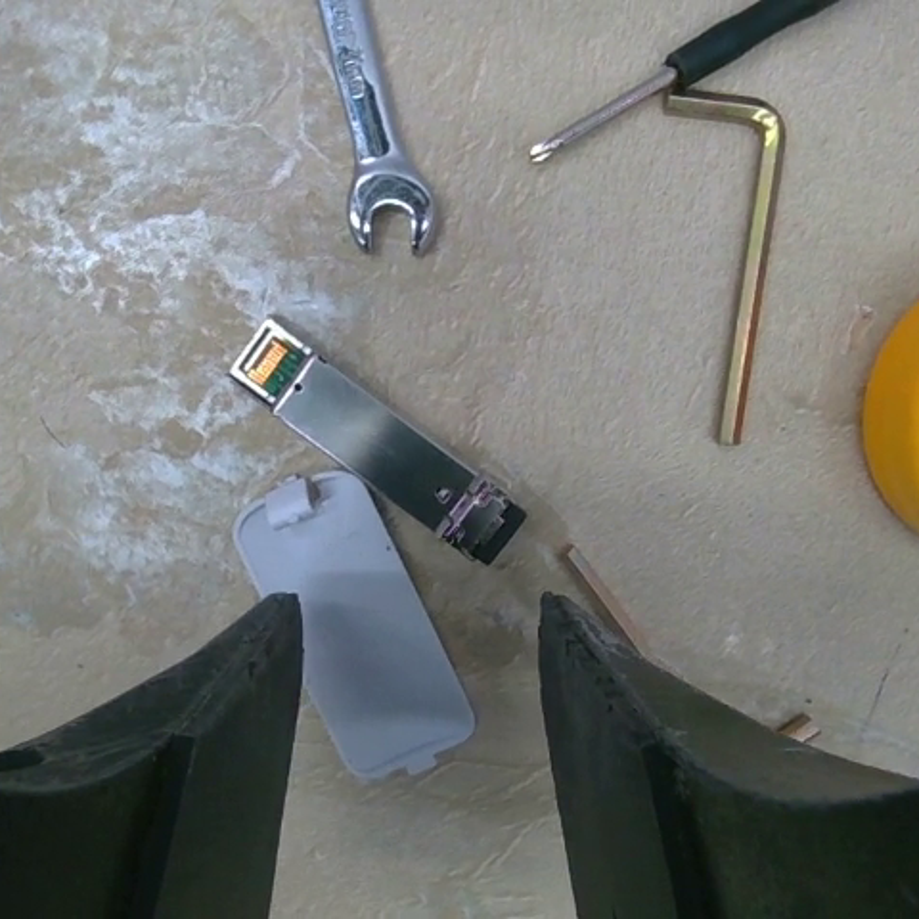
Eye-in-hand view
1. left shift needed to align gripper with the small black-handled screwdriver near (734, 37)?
No
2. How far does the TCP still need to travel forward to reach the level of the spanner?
Approx. 5.3 centimeters
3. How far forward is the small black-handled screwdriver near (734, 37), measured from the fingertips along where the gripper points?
Approx. 6.6 centimeters
